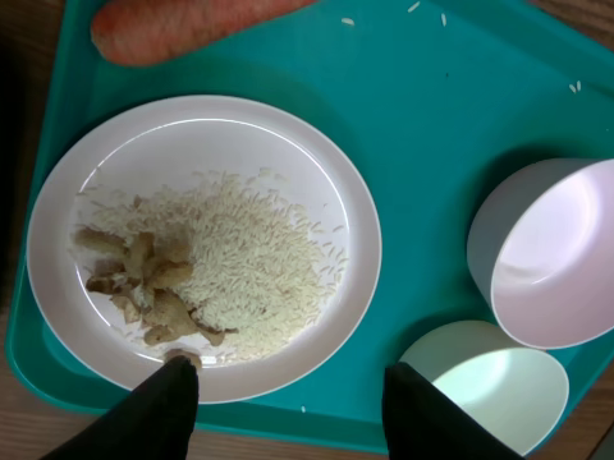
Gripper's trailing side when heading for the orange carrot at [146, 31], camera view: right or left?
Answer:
right
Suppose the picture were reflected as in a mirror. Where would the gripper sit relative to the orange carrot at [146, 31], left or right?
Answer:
left
